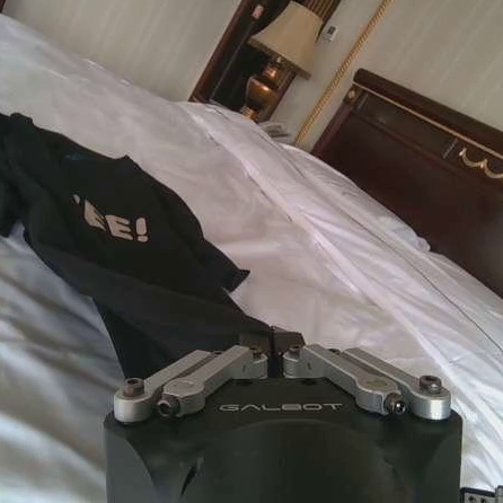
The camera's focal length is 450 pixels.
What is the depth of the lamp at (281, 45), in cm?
251.3
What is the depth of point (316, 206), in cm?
120.8
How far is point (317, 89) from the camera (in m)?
2.713
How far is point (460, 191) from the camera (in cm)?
185.7
